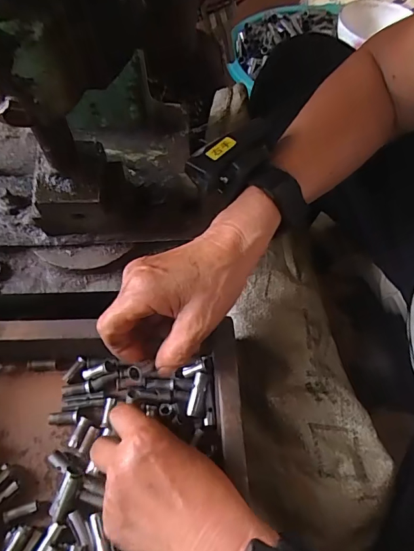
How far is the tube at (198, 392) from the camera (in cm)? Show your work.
Opposite edges: (201, 372), (194, 417)
Physical span ≈ 4.0 cm
Span in pixels = √((201 − 194)² + (417 − 372)²) = 46 px
Focal length ≈ 410 px
Depth = focal length × physical span / span in pixels = 410 × 4.0 / 46 = 35.7 cm
